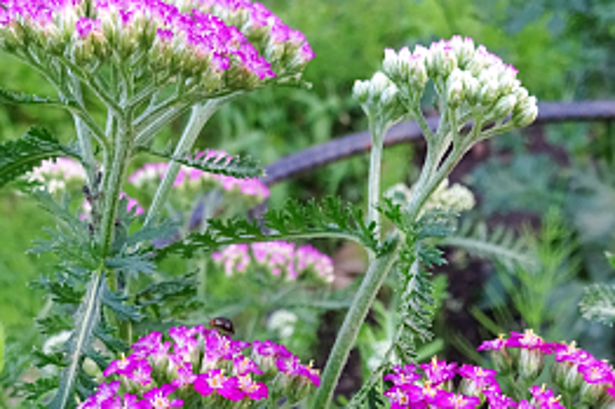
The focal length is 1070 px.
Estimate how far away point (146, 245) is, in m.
0.252
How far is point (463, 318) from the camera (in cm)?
67.1
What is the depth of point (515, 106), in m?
0.264
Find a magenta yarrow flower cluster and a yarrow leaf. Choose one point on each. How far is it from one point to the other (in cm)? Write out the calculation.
Magenta yarrow flower cluster: at (130, 31), depth ≈ 22.8 cm
Yarrow leaf: at (280, 229), depth ≈ 24.5 cm
Difference in the image plane ≈ 5.0 cm
Depth difference = 24.5 - 22.8 = 1.7 cm
Total distance = √(difference in the image plane² + depth difference²) = √(5.0² + 1.7²) = 5.3 cm
